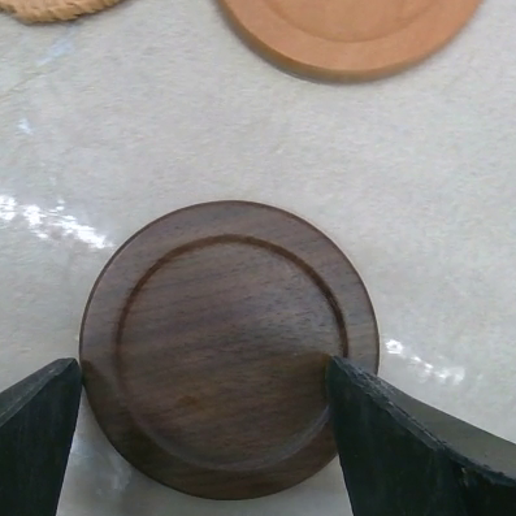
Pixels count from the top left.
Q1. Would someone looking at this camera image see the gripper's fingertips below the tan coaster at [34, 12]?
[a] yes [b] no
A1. [a] yes

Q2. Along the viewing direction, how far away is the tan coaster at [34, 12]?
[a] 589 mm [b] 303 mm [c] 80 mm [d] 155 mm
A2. [d] 155 mm

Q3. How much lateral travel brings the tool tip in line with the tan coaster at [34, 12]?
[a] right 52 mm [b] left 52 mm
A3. [b] left 52 mm

